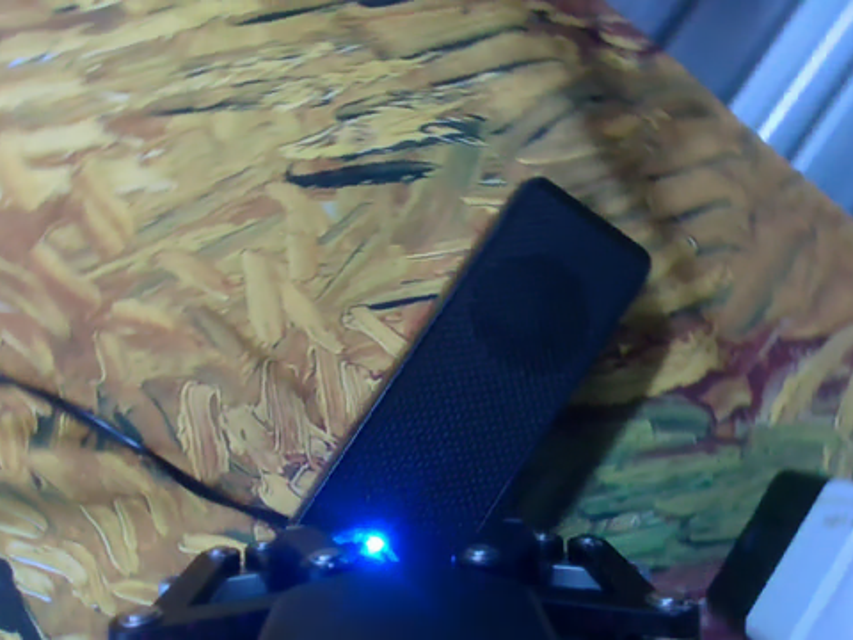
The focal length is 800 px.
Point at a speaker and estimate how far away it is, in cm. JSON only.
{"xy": [487, 376], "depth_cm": 28.3}
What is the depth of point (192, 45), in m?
0.33
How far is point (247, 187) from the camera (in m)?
0.33
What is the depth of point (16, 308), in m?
0.32
